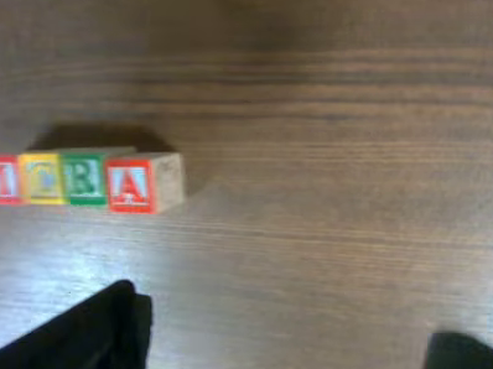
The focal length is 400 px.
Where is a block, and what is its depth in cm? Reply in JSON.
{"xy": [144, 173], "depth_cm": 21.5}
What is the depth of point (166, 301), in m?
0.262
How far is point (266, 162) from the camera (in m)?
0.230
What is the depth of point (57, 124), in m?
0.263
